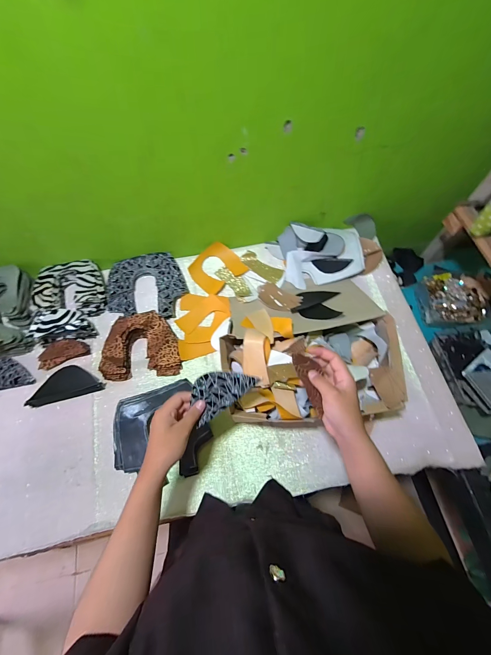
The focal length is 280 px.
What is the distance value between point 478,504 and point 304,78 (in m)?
0.934

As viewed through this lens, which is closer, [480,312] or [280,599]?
[280,599]

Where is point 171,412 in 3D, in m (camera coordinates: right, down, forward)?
(-0.108, 0.125, 0.414)

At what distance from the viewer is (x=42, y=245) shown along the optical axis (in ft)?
2.235

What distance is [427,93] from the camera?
53.6 cm

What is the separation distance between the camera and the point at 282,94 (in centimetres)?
47.4

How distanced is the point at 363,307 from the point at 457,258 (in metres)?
0.527

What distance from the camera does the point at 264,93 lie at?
46.8 cm

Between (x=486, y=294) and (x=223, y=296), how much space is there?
0.732 meters

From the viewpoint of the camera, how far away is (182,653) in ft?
0.654

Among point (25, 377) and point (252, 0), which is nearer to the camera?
point (252, 0)

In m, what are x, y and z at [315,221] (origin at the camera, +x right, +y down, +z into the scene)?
(0.185, -0.280, 0.746)

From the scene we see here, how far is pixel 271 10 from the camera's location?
381 millimetres

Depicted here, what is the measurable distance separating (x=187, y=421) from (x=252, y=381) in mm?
114

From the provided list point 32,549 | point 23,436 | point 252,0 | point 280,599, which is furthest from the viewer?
point 23,436

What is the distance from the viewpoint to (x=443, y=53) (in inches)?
19.00

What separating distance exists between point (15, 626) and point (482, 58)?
7.210ft

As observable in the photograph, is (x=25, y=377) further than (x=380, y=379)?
Yes

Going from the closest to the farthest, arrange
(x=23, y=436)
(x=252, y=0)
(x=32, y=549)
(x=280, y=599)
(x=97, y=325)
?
(x=280, y=599) < (x=252, y=0) < (x=32, y=549) < (x=23, y=436) < (x=97, y=325)

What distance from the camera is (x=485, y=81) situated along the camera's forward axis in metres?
0.576

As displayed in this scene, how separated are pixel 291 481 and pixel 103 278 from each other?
66.0 cm

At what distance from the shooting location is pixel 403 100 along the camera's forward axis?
21.18 inches

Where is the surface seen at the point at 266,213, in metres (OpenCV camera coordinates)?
(0.052, -0.280, 0.694)
